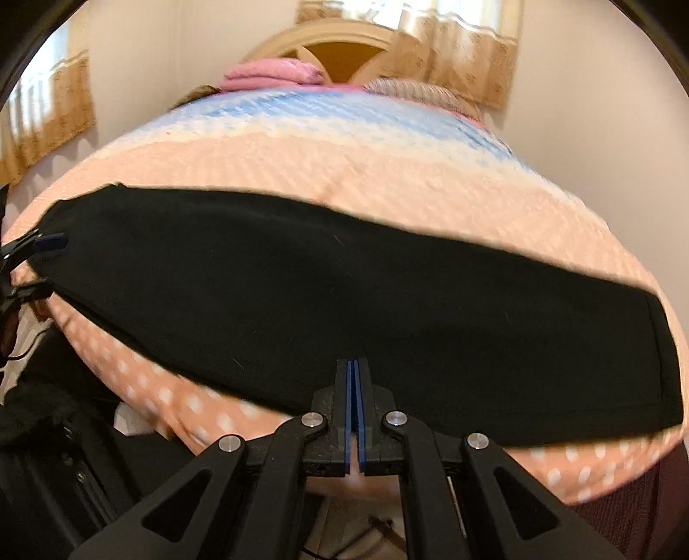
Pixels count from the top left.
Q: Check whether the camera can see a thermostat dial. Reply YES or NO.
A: NO
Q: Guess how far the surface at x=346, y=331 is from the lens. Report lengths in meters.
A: ~0.125 m
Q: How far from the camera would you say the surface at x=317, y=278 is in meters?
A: ~0.147 m
